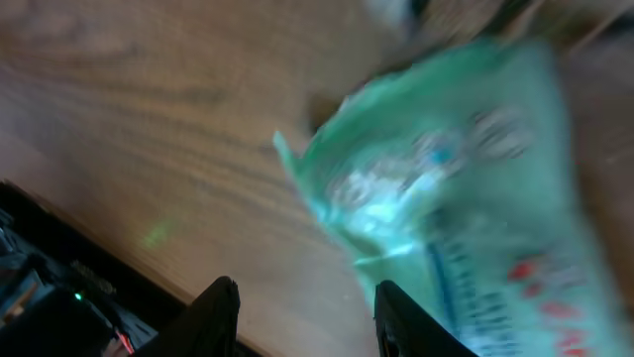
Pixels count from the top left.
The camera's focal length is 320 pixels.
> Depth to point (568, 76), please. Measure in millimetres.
82 millimetres.
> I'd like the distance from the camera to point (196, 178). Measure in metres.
0.170 metres.
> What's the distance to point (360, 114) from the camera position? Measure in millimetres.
93 millimetres.
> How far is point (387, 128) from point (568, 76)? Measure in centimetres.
4.7 centimetres.
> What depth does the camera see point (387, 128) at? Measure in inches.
3.5 inches.
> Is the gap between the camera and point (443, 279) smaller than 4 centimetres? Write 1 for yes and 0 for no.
0
